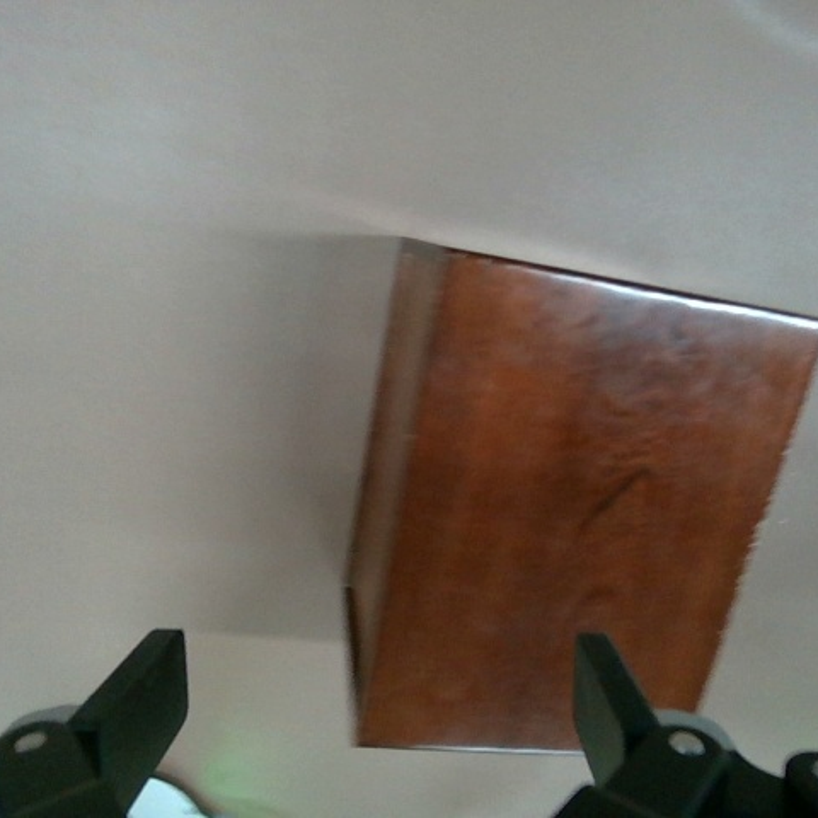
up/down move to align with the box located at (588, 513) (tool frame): down 1.0 inches
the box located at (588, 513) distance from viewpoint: 17.2 inches
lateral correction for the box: right
